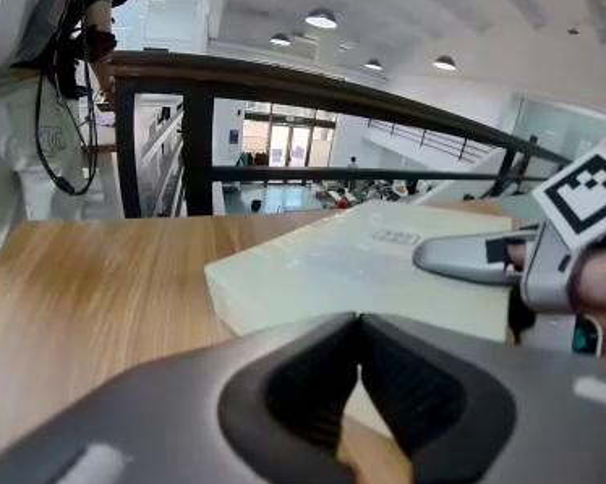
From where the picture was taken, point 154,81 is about 36.3 cm away.
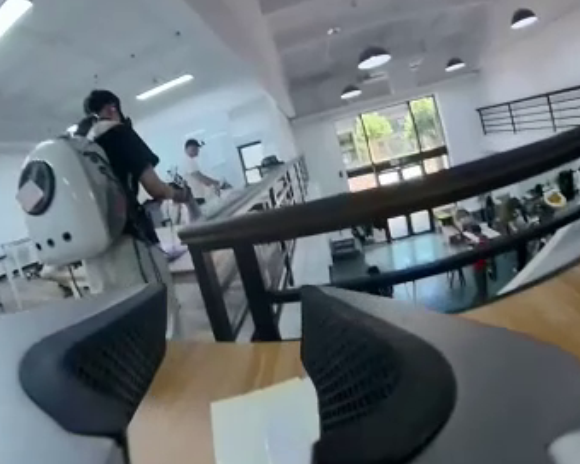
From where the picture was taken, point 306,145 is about 627.3 cm away.
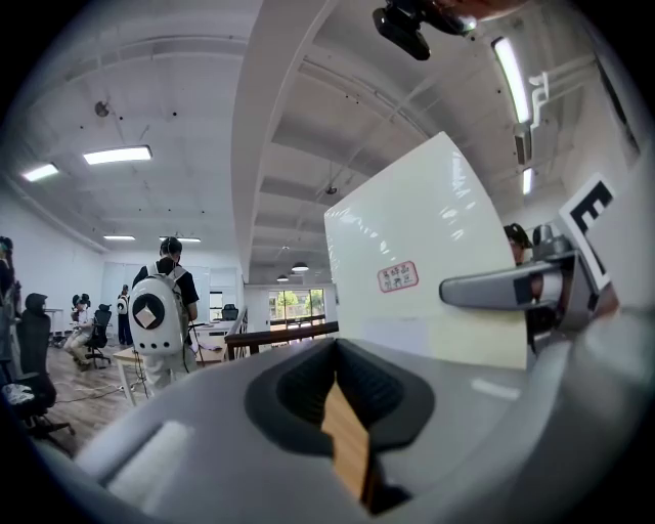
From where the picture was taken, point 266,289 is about 629.1 cm away.
